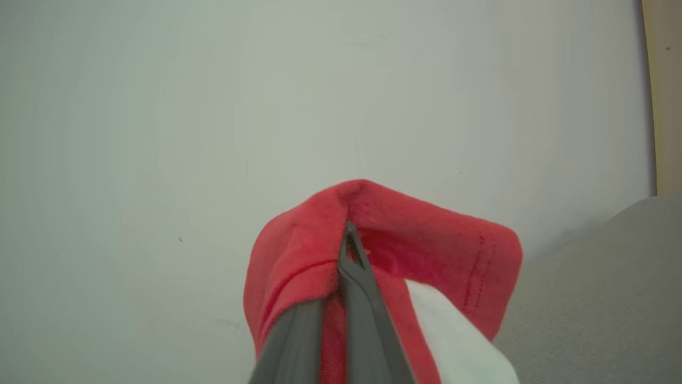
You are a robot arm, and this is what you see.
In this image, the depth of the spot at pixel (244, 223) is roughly 42.3 cm.
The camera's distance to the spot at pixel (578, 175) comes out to 63.9 cm.
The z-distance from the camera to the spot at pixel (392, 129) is 47.6 cm.
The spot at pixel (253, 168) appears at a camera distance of 41.7 cm.
